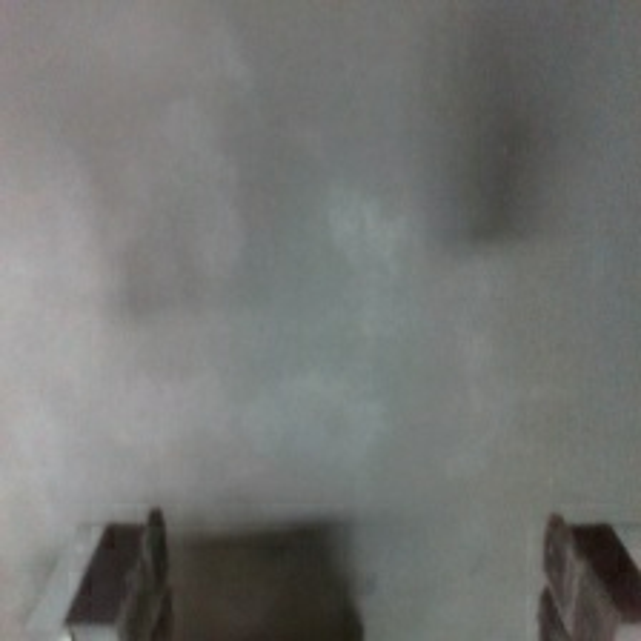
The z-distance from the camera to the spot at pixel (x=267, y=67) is 80 mm.
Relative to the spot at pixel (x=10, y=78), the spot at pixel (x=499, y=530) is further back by 53 mm.
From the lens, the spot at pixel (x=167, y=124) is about 81 mm away.
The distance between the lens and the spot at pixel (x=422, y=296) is 99 mm.
